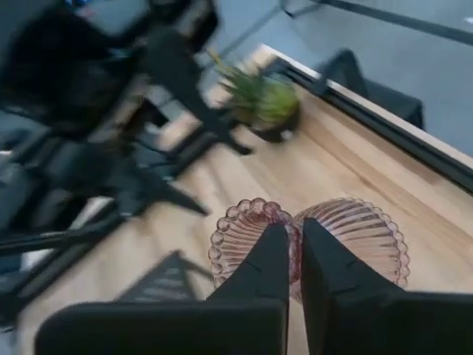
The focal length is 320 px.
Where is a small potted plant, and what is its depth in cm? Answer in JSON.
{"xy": [264, 106], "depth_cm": 51.4}
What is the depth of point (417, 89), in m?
1.56
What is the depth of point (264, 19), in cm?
275.5
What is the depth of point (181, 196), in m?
0.18
